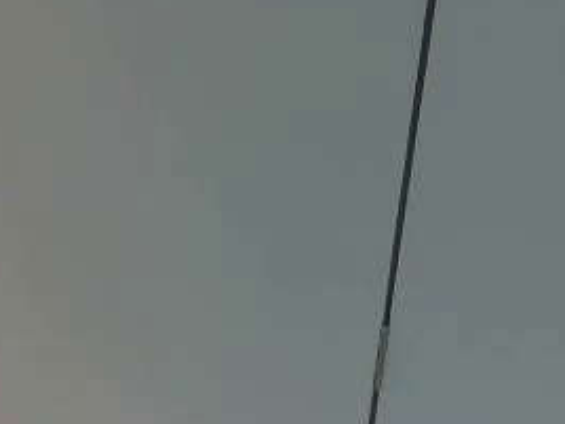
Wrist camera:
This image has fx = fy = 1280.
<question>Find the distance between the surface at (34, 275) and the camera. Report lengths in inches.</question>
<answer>26.0 in.</answer>
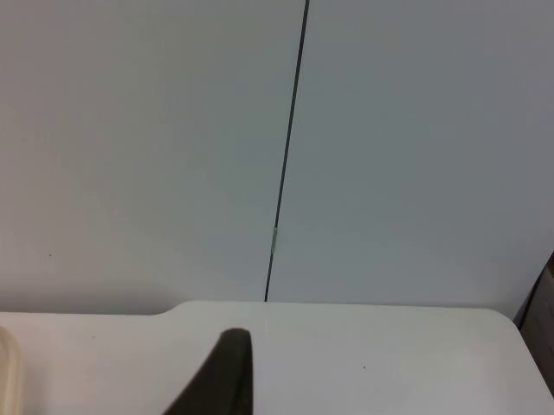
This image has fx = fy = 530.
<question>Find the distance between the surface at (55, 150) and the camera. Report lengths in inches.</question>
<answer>23.4 in.</answer>
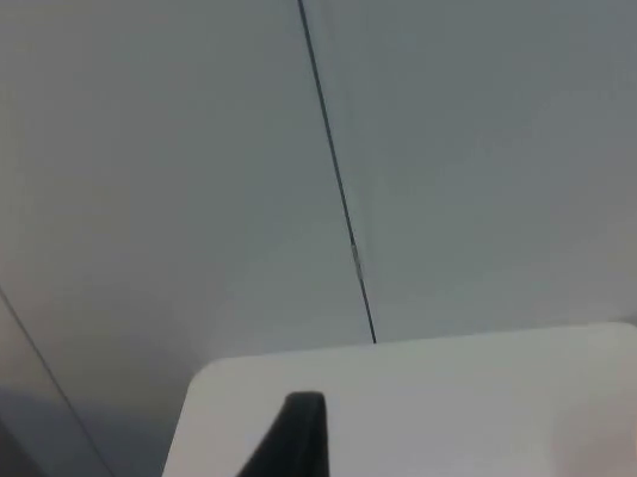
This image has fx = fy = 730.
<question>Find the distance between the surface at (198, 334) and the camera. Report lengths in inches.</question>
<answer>32.8 in.</answer>
